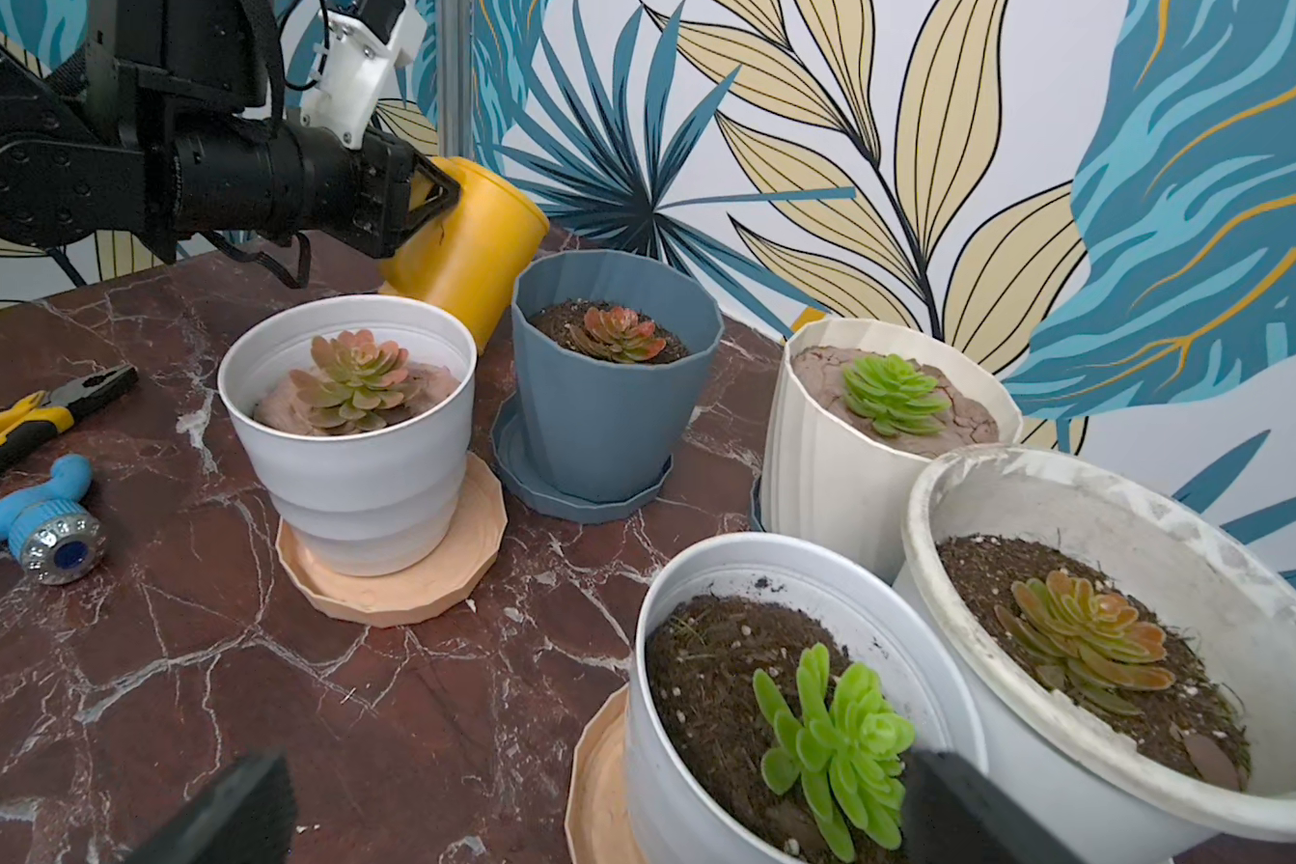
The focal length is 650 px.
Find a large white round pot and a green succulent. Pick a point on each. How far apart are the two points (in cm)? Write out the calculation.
Large white round pot: at (1129, 812), depth ≈ 23.4 cm
Green succulent: at (840, 751), depth ≈ 24.3 cm
Offset in the image plane ≈ 10.3 cm
Depth offset = 24.3 - 23.4 = 0.9 cm
Straight-line distance = √(offset in the image plane² + depth offset²) = √(10.3² + 0.9²) = 10.3 cm
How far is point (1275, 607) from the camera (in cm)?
28.2
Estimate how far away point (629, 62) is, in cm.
69.6
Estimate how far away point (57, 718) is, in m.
0.340
